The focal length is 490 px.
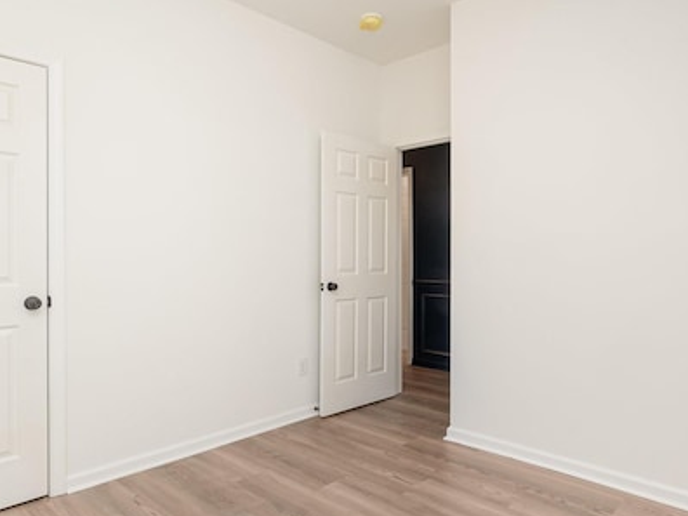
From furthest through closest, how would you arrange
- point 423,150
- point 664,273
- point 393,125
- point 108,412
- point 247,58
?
1. point 423,150
2. point 393,125
3. point 247,58
4. point 108,412
5. point 664,273

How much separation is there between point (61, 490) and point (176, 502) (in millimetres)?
601

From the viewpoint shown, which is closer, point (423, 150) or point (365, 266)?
point (365, 266)

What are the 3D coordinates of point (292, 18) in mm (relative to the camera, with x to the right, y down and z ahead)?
(-336, -1655, 3440)

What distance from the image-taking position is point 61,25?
8.50ft

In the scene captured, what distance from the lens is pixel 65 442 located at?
8.33 feet

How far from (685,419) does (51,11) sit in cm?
366

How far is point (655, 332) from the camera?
2254 mm

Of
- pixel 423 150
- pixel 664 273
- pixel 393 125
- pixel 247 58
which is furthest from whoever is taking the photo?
pixel 423 150

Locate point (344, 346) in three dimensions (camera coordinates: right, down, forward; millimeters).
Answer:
(22, 684, 3733)

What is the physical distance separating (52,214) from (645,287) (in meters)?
2.96

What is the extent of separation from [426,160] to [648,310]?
3.45 meters

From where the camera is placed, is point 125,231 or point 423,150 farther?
point 423,150

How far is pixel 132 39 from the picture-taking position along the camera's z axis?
112 inches

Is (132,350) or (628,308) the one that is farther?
(132,350)

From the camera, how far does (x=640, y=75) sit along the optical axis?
7.63 ft

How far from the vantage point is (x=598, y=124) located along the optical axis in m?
2.47

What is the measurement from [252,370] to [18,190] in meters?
1.67

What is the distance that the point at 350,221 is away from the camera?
379 centimetres

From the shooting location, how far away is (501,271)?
2.87 meters

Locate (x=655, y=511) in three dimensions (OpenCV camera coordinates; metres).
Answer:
(1.45, 1.18, 2.10)

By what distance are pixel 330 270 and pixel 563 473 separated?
2028mm

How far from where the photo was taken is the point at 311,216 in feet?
12.1
